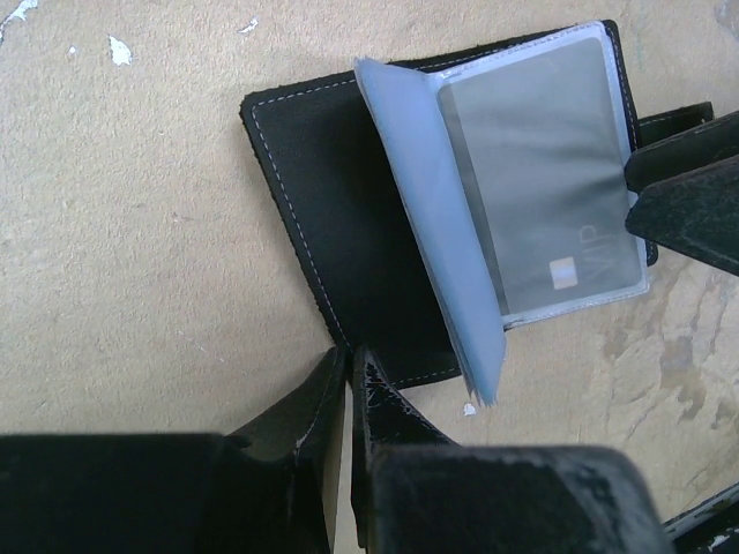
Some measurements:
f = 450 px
Does the camera see the surface at x=597, y=416 from a shorter distance than the surface at x=494, y=109? no
Which of the surface at x=555, y=395 or the surface at x=200, y=263 is the shorter distance from the camera? the surface at x=200, y=263
Checking: how far is the surface at x=330, y=67 from my camera right now? Round it. Spell it out. six inches
How far off is the surface at x=555, y=132 from whoever took this picture? Round it. Spell it out. six inches
Depth reading at the surface at x=367, y=253? Round it. Spell it out. six inches
Can you measure the surface at x=367, y=253 to the surface at x=555, y=132? Round it. Spell it out. three inches
